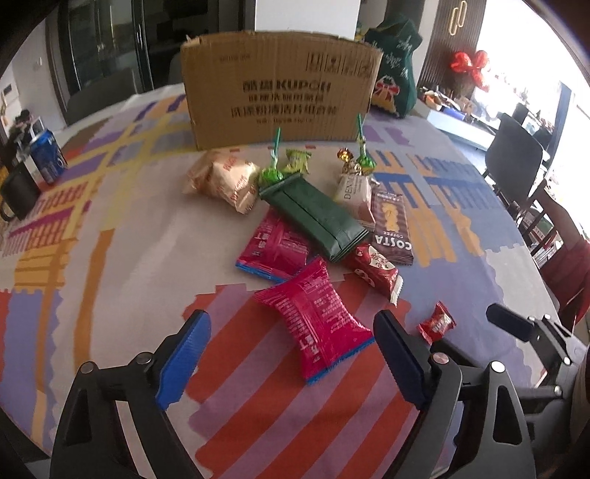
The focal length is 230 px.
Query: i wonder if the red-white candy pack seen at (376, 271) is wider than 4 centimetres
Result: Nope.
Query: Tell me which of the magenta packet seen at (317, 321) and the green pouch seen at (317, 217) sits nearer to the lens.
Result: The magenta packet.
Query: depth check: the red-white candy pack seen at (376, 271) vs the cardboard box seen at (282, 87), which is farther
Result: The cardboard box.
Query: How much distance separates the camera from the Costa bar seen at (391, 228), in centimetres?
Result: Roughly 19.8 centimetres.
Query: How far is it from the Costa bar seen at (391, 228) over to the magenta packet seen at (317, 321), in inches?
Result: Roughly 4.7 inches.
